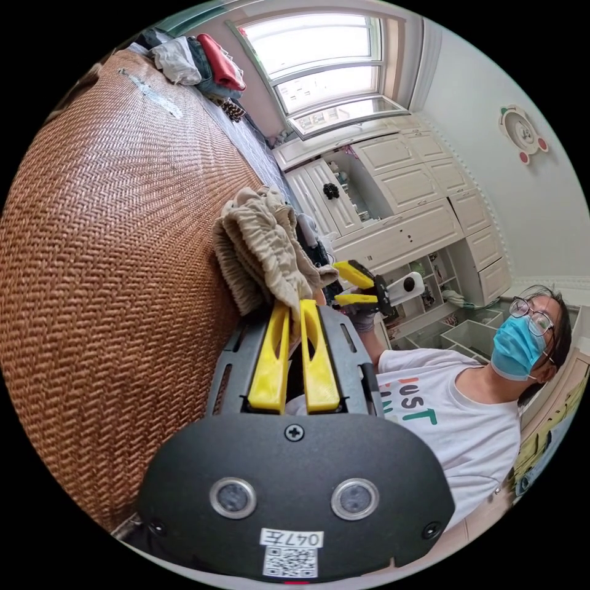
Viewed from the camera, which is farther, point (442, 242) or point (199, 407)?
point (442, 242)

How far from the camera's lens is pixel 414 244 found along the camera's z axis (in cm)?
167.5

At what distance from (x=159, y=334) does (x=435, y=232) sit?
243.3cm

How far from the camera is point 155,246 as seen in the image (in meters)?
0.10

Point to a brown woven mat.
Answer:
(110, 246)

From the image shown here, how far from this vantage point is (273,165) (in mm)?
1749

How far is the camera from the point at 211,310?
141 millimetres

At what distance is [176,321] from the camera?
10.1 cm

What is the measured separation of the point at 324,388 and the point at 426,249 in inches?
89.47

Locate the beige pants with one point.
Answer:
[258,246]

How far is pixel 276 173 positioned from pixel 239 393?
7.421 feet

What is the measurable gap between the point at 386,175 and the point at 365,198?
511 millimetres

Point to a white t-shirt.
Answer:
[467,430]

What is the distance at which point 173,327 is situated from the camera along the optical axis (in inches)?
3.84

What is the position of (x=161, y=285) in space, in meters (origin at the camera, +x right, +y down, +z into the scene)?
(-0.092, -0.010, 0.095)

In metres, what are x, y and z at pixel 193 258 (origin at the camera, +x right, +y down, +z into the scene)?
(-0.094, -0.037, 0.136)

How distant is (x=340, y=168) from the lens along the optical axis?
6.706ft

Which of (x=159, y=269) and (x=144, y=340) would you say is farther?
(x=159, y=269)

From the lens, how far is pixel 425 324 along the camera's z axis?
2.15 meters

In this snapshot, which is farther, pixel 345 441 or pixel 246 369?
pixel 246 369
